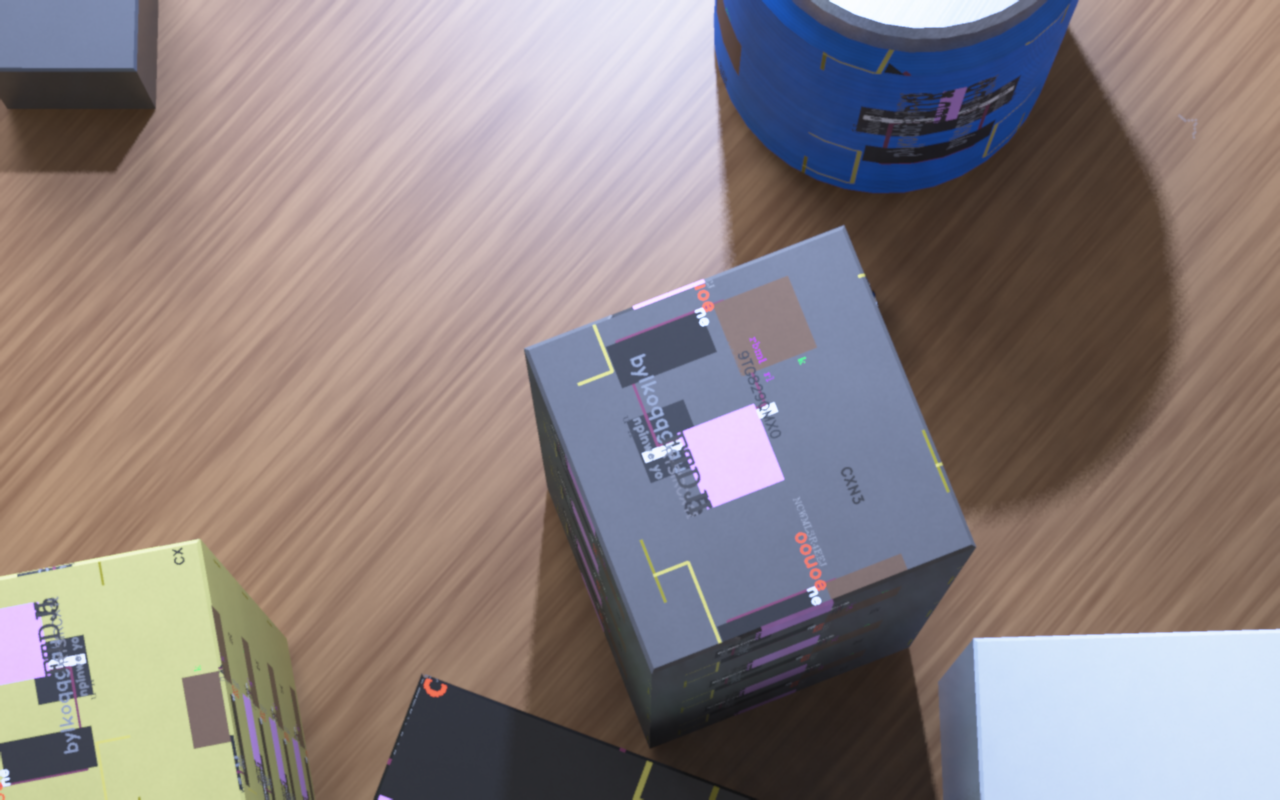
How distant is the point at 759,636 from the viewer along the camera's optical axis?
739 mm

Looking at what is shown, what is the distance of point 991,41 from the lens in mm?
816

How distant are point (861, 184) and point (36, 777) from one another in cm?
29.2

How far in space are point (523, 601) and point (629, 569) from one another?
0.624 ft

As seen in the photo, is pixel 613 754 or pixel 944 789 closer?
pixel 613 754

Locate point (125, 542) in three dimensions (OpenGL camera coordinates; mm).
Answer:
(-128, -36, -921)

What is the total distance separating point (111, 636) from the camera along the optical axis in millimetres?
732

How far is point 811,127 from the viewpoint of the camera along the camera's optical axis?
88.6 centimetres

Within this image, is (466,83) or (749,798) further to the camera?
(466,83)

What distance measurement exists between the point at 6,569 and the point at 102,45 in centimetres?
13.3

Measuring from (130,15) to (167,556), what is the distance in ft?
0.70

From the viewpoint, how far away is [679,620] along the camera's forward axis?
72.9 centimetres

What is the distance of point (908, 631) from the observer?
0.87 meters

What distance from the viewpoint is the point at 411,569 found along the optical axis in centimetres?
92.0

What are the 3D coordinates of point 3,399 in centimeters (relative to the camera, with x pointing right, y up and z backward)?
(-16.0, 0.0, -92.7)

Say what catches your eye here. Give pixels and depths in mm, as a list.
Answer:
- box [746, 485]: 734 mm

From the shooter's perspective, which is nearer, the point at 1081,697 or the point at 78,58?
the point at 1081,697

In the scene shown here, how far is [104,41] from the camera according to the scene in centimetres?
90.4
